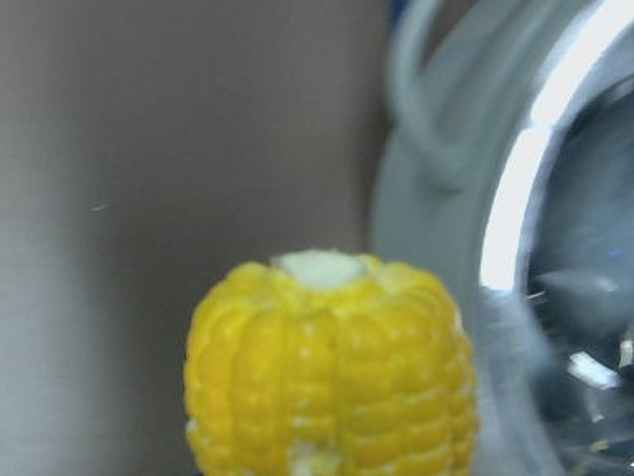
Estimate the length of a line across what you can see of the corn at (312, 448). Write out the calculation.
Real size ≈ 4.9 cm
Opposite edges: (191, 448), (473, 448)
Apparent size = 473 - 191 = 282 px
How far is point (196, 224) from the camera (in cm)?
33.3
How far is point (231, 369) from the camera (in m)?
0.126
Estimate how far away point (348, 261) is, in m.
0.142
